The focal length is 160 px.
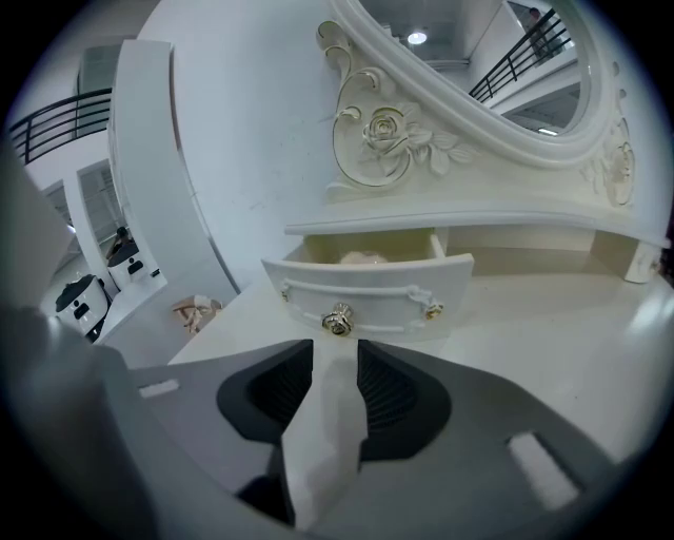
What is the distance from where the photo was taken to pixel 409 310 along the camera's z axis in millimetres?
110

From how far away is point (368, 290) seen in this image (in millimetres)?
107

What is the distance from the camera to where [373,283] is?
4.12 inches

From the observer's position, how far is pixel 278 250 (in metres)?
0.508

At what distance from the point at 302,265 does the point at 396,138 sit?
0.230m

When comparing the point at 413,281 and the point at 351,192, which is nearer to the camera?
the point at 413,281

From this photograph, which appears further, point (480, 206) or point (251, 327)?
point (251, 327)

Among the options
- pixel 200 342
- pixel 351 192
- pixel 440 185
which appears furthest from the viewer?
pixel 351 192

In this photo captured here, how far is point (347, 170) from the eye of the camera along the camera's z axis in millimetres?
251

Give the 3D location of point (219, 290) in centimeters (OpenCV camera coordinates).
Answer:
(-58.2, 11.0, 68.4)

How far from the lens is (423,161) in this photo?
207 mm

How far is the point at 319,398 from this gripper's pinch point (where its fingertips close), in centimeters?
5.2

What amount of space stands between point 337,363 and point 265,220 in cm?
46.1

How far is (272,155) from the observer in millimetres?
342

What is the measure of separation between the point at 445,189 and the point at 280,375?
311 mm

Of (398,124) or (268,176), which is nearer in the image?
(398,124)

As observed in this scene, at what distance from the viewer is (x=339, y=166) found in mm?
251

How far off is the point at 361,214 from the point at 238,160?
46.3cm

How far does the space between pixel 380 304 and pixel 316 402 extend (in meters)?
0.094

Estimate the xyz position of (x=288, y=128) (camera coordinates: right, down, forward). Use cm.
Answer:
(-11.3, -32.3, 29.0)

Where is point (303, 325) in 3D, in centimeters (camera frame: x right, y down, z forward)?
(-3.9, 6.7, 17.9)

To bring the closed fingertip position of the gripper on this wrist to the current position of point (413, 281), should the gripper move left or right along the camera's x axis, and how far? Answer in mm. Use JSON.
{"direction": "right", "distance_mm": 56}

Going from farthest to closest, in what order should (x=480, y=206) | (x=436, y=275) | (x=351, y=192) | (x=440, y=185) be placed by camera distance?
(x=351, y=192) > (x=440, y=185) > (x=480, y=206) > (x=436, y=275)

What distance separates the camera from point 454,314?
0.361ft

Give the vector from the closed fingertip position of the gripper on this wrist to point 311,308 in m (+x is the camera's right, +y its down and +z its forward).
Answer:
(-0.017, -0.015, 0.041)

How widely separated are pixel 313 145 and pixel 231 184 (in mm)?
328

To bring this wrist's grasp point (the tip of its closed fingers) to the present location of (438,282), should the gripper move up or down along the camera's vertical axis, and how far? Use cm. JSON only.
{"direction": "up", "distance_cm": 4.4}
